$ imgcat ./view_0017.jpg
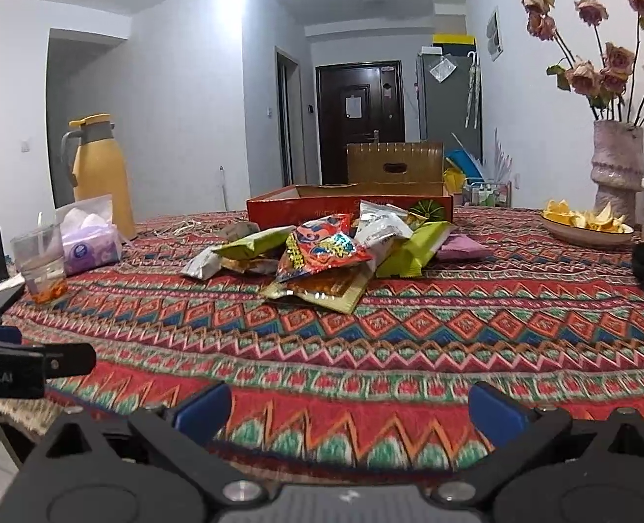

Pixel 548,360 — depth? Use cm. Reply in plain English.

Looks like 21.5 cm.

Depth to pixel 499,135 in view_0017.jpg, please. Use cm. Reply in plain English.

Close to 226.1 cm.

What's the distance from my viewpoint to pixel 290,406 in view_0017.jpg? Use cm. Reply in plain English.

Looks like 20.3 cm.

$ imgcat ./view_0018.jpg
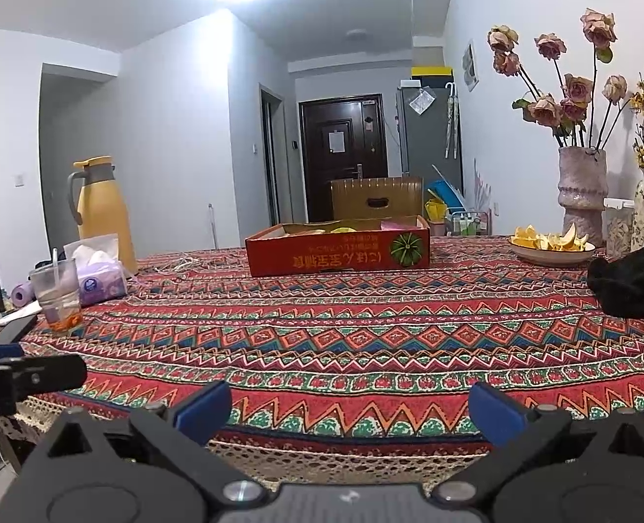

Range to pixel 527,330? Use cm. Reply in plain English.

Maybe 32.9 cm.

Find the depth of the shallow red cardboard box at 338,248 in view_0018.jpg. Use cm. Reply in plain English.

That's 62.8 cm.

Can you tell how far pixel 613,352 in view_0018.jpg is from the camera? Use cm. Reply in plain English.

That's 25.2 cm.

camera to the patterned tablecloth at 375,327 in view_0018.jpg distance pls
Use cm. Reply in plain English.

Roughly 38.6 cm from the viewpoint.

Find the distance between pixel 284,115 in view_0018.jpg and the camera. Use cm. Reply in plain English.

Roughly 447.9 cm.

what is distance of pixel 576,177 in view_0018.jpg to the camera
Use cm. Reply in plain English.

Looks like 67.0 cm.

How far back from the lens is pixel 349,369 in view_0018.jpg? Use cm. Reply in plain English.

Its depth is about 30.4 cm.

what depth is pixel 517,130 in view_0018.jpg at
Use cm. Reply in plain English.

146.4 cm.

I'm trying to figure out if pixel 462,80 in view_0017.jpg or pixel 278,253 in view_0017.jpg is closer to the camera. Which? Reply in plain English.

Pixel 278,253 in view_0017.jpg is nearer the lens.

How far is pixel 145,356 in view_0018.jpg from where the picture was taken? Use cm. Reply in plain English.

About 36.4 cm.

